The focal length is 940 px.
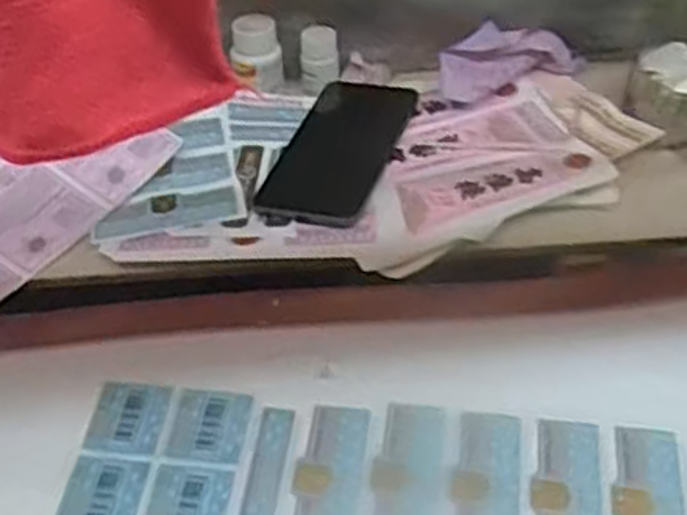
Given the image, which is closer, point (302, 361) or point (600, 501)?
point (600, 501)

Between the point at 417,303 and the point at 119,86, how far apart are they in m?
0.304

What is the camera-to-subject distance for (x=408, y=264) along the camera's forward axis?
1.953 ft

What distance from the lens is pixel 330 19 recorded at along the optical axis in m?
0.737

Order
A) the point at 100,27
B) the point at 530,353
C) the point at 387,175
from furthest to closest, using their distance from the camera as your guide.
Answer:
1. the point at 387,175
2. the point at 530,353
3. the point at 100,27

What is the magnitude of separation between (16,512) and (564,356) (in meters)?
0.326

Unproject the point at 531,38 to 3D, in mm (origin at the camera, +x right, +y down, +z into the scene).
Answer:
(141, -164, 709)

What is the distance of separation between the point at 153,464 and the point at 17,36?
0.975 feet

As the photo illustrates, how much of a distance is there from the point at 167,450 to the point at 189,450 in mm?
13

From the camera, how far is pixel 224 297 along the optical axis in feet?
1.964

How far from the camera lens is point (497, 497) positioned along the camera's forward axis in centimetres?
50.7

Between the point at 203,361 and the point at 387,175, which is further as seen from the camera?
the point at 387,175

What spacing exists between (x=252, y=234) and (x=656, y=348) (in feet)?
0.860

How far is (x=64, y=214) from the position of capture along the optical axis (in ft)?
2.086

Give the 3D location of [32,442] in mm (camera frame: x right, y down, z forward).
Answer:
(-180, 107, 541)

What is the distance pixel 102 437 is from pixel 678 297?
0.361 metres

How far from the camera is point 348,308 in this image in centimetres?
58.5

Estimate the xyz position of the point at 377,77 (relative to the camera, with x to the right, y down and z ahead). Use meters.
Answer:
(0.027, -0.146, 0.763)

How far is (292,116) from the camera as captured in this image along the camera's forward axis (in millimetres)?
714

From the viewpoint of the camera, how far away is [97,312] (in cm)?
60.1

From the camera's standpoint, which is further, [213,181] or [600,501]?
[213,181]

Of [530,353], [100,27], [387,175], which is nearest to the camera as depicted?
[100,27]

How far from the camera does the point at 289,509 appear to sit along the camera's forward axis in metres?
0.508
